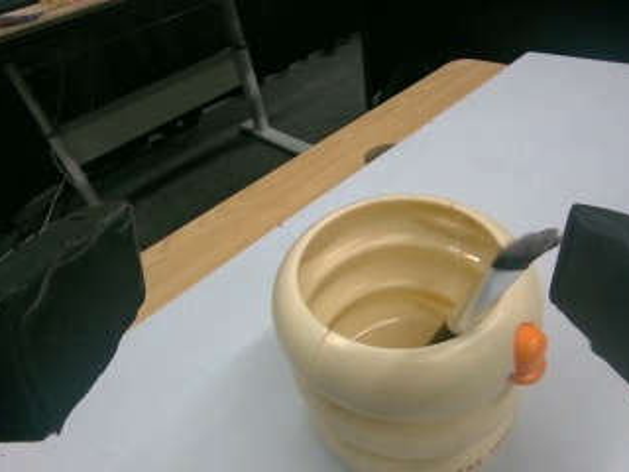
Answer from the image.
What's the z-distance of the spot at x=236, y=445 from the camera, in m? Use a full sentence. From where the picture was taken, the spot at x=236, y=445 is about 0.222 m away.
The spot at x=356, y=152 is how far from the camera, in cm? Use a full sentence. Relative to the camera, the spot at x=356, y=152 sits at a depth of 45.8 cm.
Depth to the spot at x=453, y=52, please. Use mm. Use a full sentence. From where the picture was taken, the spot at x=453, y=52 is about 1199 mm away.
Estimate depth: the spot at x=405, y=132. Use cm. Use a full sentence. The spot at x=405, y=132 is at a depth of 46.8 cm.
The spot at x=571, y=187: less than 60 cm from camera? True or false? True.
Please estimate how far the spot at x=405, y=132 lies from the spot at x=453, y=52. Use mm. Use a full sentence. A straight line from the spot at x=405, y=132 to the spot at x=453, y=52 would be 885 mm long.
